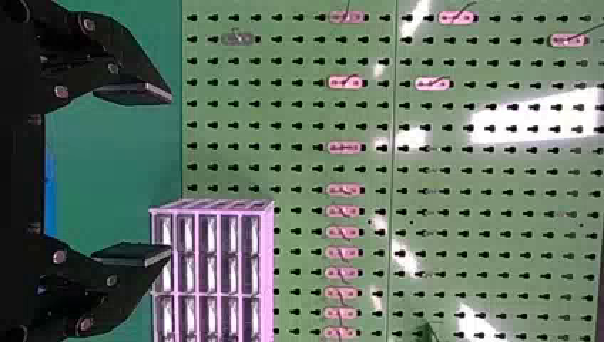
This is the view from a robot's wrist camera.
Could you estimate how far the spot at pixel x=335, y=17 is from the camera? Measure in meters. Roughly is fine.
Maybe 0.70 meters.
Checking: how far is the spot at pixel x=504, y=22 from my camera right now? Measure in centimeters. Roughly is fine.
Somewhere near 69 centimeters.
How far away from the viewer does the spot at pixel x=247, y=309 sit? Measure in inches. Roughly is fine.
Approximately 23 inches.
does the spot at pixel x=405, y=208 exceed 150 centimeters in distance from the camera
No.
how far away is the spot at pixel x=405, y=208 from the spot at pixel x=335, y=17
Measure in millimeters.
471 millimeters
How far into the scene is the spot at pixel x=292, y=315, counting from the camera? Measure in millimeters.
743 millimeters or so.
